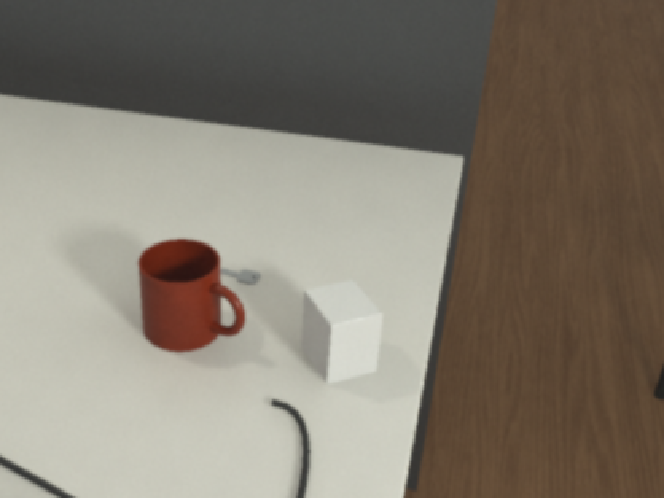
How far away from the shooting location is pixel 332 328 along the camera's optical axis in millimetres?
752

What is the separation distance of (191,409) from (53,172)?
0.482m

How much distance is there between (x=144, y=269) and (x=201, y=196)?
26.4cm

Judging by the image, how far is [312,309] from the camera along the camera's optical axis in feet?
2.565

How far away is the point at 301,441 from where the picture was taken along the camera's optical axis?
725mm

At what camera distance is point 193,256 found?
0.839 meters

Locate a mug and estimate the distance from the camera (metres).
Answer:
(188, 303), 0.782 metres

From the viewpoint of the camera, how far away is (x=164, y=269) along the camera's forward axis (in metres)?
0.841

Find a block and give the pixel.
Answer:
(341, 331)

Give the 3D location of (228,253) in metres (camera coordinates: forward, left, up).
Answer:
(0.957, 0.116, -0.005)

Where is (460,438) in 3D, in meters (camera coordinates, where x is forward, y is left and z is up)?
(1.858, -0.269, -0.399)

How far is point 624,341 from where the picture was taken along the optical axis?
85.77 inches

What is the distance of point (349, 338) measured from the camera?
2.518 feet

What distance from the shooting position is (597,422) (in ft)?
6.333
